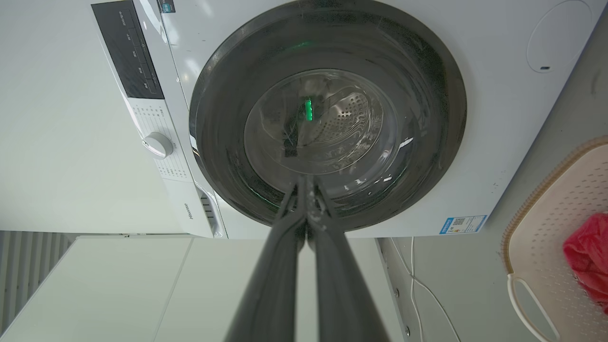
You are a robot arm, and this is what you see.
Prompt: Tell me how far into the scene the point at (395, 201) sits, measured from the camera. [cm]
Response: It's 51 cm away.

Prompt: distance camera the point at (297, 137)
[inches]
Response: 19 in.

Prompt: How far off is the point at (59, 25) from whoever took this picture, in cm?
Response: Around 43 cm.

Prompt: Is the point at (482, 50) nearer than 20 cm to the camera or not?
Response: No

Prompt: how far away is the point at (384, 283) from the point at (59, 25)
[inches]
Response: That's roughly 63 in.

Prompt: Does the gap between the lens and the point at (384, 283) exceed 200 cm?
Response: No

